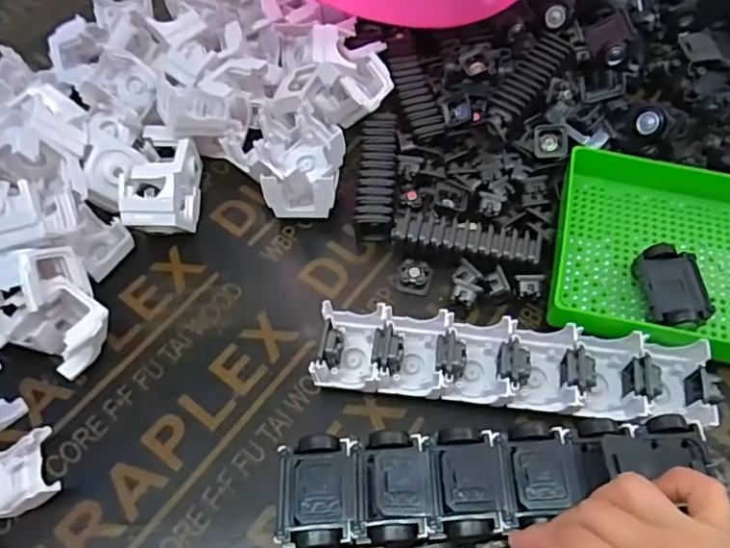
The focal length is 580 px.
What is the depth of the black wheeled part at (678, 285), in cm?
41.1
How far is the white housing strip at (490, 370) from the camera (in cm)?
38.9
